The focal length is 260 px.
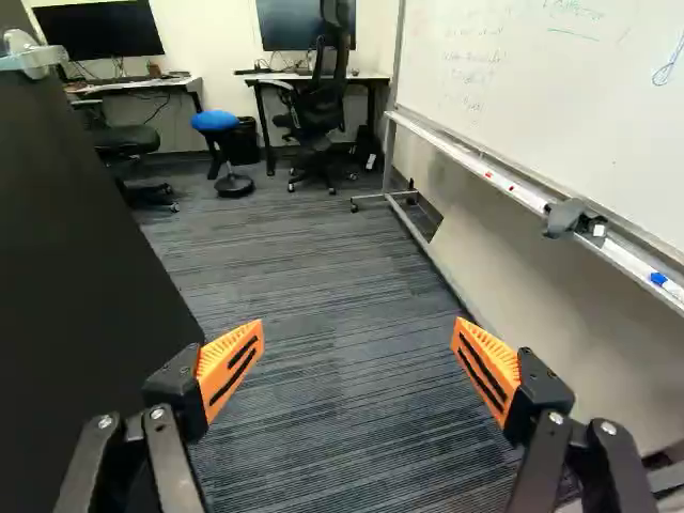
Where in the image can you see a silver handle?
[35, 55]

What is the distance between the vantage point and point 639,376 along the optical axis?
62.6cm

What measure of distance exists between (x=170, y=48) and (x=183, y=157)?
0.957 m

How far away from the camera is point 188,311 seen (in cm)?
94.5

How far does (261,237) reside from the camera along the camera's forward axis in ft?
5.596

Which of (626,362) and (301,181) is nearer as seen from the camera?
(626,362)

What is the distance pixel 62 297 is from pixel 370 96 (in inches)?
114.97

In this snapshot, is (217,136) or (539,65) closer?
(539,65)

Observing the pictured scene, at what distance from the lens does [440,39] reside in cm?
105.9

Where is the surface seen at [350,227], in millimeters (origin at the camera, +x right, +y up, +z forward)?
(-7, 284, 1813)

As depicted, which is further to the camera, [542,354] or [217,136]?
[217,136]

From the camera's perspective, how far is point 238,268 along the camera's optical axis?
147.6cm

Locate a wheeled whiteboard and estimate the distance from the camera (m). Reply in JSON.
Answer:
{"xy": [555, 107], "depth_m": 0.654}

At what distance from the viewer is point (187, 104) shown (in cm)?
243.0

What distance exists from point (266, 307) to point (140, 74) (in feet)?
8.289

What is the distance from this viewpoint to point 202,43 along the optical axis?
2.134m

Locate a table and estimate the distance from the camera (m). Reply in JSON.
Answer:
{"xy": [369, 78], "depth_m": 2.223}

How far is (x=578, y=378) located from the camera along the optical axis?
0.781 m

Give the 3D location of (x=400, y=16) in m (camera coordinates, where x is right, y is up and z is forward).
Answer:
(0.259, 1.313, 1.322)

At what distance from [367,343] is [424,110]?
1.154 meters
